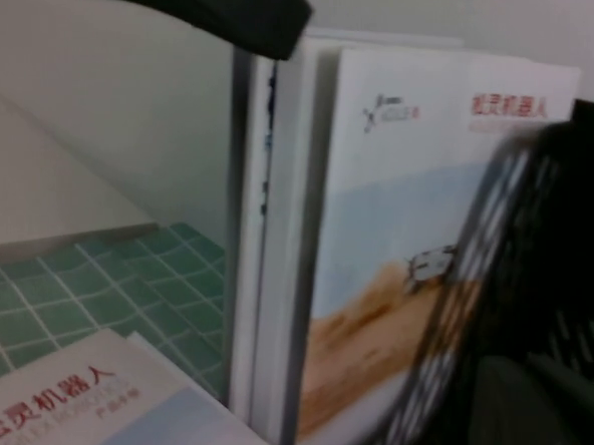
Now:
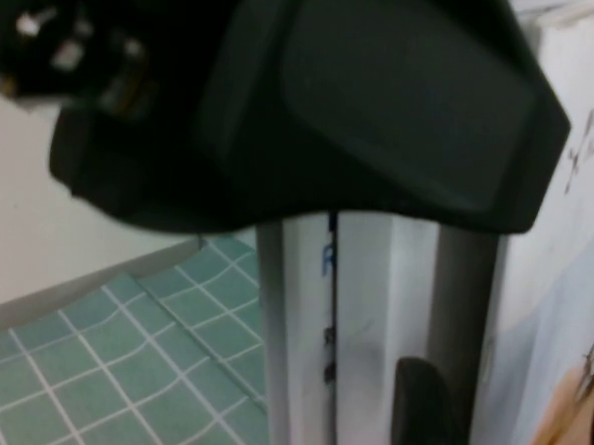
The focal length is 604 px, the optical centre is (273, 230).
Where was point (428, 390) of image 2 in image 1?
on the gripper
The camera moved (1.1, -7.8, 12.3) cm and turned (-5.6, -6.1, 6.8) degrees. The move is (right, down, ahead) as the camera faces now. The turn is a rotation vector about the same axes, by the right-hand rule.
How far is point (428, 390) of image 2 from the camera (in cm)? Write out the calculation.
Same point in image 1: it moves with the camera, so can't triangulate
Estimated depth ≈ 9.6 cm
